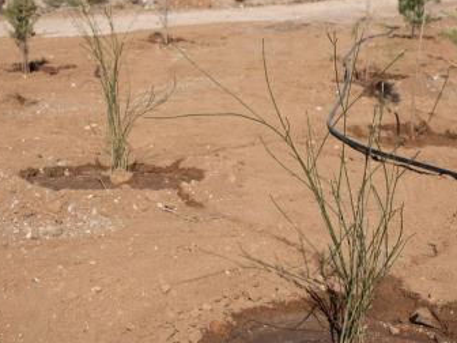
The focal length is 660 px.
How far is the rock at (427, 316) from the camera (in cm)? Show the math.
Edge pixels: (409, 317), (441, 325)
Actual size ≈ 15.5 cm
Size in the image = sqrt((441 - 409)^2 + (325 - 317)^2) = 33 px
Depth = focal length * actual size / size in the image = 660 * 15.5 / 33 = 310.0 cm
